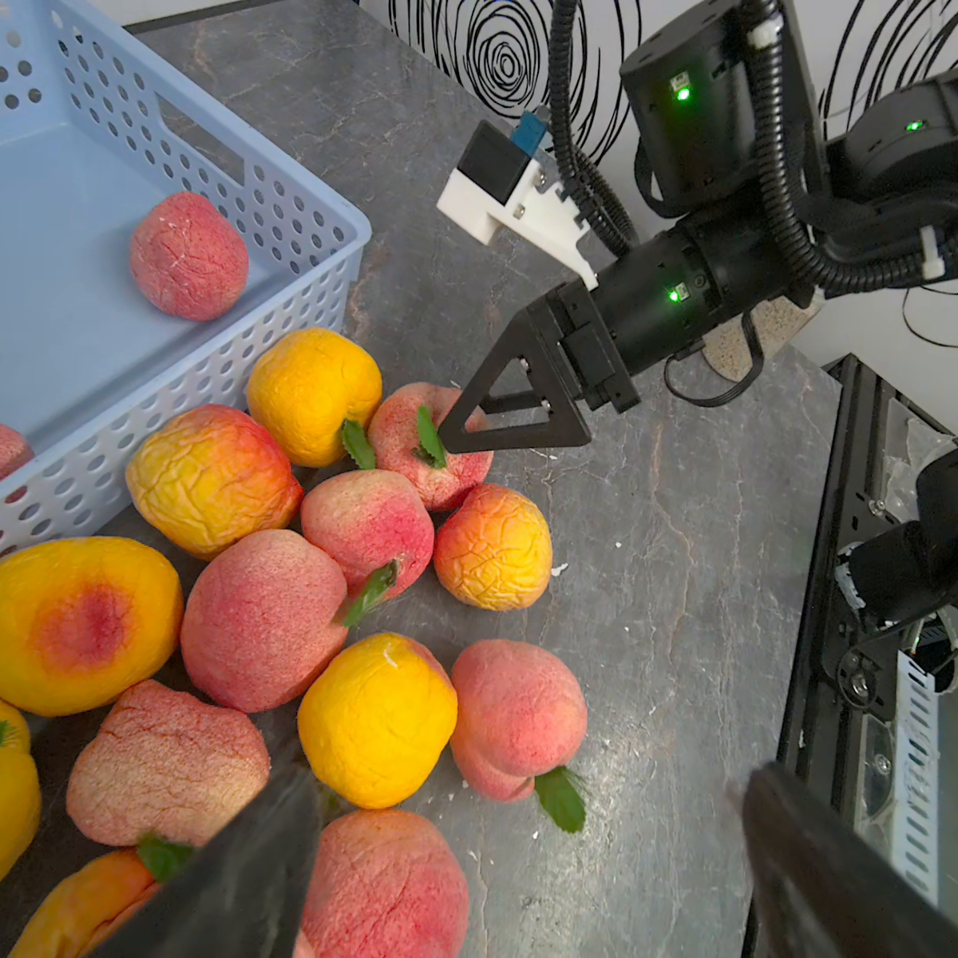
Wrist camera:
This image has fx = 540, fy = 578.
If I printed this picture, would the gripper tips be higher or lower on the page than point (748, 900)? higher
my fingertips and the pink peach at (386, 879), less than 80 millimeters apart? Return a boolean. false
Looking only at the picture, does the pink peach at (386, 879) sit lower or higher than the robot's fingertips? lower
